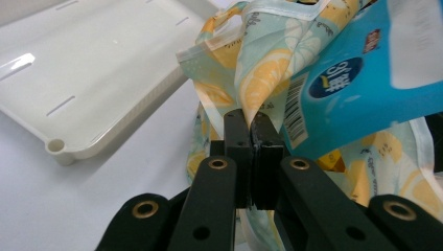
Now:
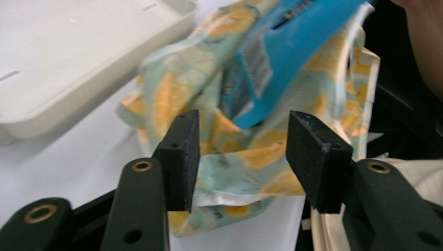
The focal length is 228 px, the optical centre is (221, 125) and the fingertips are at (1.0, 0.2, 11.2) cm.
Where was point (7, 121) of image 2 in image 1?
[79, 149]
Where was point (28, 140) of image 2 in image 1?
[87, 160]
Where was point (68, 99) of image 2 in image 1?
[123, 120]
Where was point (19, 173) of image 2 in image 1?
[80, 190]
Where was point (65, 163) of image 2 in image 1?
[116, 180]
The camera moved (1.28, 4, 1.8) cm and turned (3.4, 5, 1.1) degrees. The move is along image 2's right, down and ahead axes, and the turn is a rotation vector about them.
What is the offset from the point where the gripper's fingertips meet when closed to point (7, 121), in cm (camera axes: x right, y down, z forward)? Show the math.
Same point in image 1: (79, 149)
Lens distortion: small
Corrected for the turn = (79, 149) rotated by (-3.4, -5, -1.1) degrees = (49, 168)
Shift in y = 168 - 121 = 47 px
Pixels from centre = 168 - 125 = 43 px
Depth = (focal length * move down - pixels from centre * move ahead) / shift = (228 * 4 - 43 * 1.8) / 47 = (912 - 77.4) / 47 = 834.6 / 47 = 17.8 cm
Right of the camera ≈ -16.9 cm
Down from the camera ≈ -0.3 cm
Offset = (right, down, depth) - fingertips = (-16.9, -0.3, 17.8) - (1.0, 0.2, 11.2) = (-17.9, -0.5, 6.6) cm
Between the fingers? no
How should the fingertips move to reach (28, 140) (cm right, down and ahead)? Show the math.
Same point in image 1: (87, 160)
Lens distortion: small
Corrected for the turn = (87, 160) rotated by (-3.4, -5, -1.1) degrees = (58, 179)
Shift in y = 179 - 140 = 39 px
Pixels from centre = 179 - 125 = 54 px
Depth = (focal length * move down - pixels from centre * move ahead) / shift = (228 * 4 - 54 * 1.8) / 39 = (912 - 97.2) / 39 = 814.8 / 39 = 20.9 cm
Right of the camera ≈ -17.9 cm
Down from the camera ≈ 1.4 cm
Offset = (right, down, depth) - fingertips = (-17.9, 1.4, 20.9) - (1.0, 0.2, 11.2) = (-18.9, 1.2, 9.7) cm
Between the fingers? no
